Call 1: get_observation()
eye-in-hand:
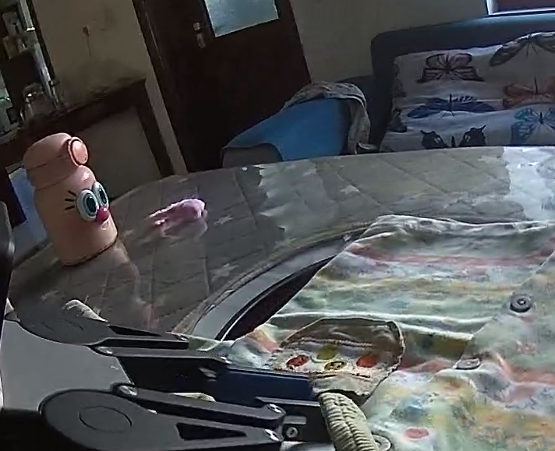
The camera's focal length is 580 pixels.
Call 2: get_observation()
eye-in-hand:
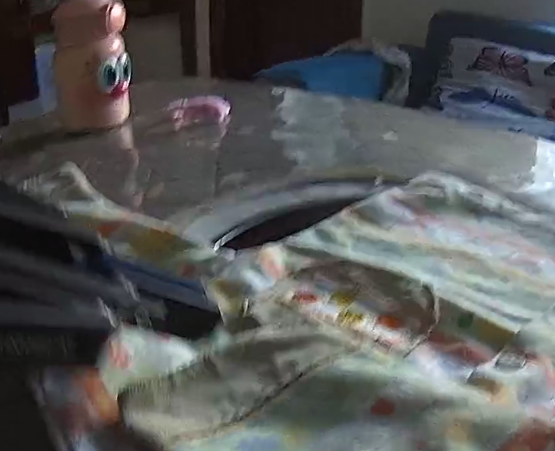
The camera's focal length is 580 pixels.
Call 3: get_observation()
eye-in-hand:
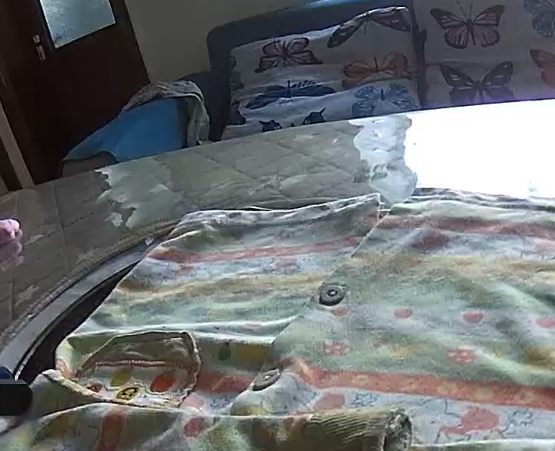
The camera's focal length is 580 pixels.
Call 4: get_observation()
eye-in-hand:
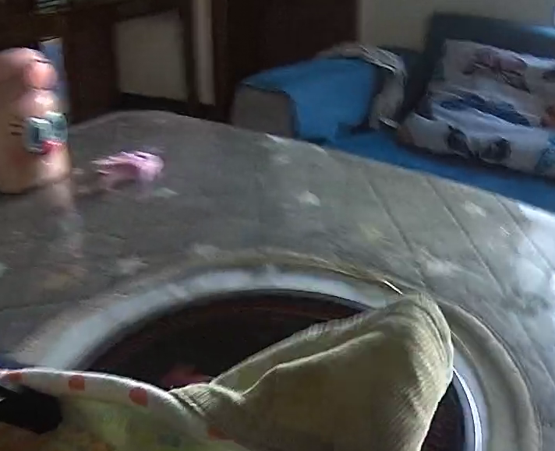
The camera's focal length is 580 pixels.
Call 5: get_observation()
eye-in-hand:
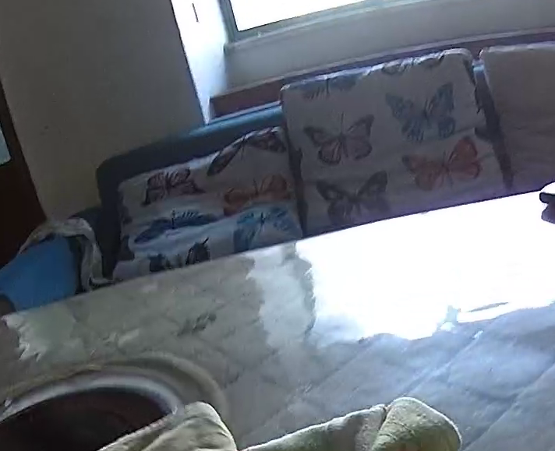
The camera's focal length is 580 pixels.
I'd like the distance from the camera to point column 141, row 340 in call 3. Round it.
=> 0.3 m.
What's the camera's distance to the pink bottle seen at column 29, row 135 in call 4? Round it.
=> 0.6 m.
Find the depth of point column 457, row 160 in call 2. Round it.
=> 0.5 m.
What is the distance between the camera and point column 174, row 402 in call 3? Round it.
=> 0.3 m.
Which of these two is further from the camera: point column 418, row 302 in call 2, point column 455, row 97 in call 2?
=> Point column 455, row 97 in call 2.
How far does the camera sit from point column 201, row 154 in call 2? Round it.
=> 0.5 m.
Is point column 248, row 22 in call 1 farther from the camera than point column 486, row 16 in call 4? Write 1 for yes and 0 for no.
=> 1
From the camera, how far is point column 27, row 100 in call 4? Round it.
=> 0.6 m.
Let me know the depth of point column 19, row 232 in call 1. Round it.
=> 4.2 m.
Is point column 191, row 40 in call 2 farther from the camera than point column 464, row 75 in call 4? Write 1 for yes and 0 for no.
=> 1
